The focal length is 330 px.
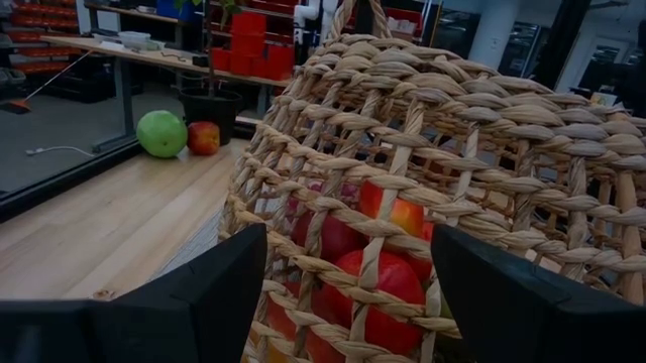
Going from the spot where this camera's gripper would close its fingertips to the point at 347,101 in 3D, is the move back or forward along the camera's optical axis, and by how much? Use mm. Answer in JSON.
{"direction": "forward", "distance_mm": 68}

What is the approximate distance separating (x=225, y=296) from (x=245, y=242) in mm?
19

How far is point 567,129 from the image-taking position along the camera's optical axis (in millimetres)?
144

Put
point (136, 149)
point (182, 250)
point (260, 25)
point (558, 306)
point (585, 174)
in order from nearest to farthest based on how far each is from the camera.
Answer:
point (558, 306), point (585, 174), point (182, 250), point (136, 149), point (260, 25)

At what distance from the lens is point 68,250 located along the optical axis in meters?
0.34

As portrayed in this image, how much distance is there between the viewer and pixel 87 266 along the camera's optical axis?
12.88 inches

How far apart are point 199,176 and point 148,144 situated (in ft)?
0.39

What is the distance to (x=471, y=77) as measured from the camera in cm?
15.9

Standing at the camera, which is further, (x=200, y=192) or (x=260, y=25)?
(x=260, y=25)

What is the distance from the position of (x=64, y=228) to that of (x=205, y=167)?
23.8cm

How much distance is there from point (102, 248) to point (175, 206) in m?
0.11

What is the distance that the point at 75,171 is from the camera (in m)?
0.46

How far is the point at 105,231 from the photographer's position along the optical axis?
1.246 ft

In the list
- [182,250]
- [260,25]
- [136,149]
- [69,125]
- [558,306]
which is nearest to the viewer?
[558,306]

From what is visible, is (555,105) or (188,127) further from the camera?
(188,127)

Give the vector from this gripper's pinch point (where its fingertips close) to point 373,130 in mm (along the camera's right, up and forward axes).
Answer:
(11, 43, 35)

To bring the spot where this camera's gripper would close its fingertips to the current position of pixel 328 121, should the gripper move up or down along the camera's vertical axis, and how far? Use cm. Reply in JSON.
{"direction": "up", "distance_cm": 5.0}

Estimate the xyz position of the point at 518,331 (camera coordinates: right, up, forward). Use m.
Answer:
(0.040, -0.030, 0.067)

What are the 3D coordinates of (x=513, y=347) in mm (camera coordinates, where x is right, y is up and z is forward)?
(40, -35, 69)

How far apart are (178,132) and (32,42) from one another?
3886mm

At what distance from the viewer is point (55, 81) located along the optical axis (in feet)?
10.90

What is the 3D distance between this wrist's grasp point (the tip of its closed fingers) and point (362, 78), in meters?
0.09

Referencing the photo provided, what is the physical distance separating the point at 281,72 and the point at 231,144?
5.130 ft

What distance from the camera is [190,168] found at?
56.4cm

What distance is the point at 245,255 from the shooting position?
0.08m

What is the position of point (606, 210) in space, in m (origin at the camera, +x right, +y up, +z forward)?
(0.116, -0.010, 0.133)

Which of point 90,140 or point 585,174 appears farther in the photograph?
point 90,140
